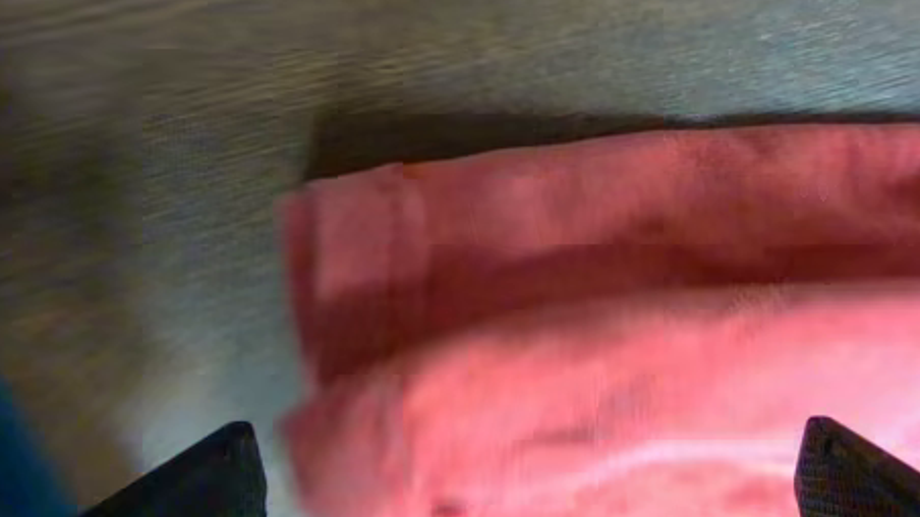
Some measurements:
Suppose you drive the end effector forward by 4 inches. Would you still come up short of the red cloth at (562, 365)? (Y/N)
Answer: N
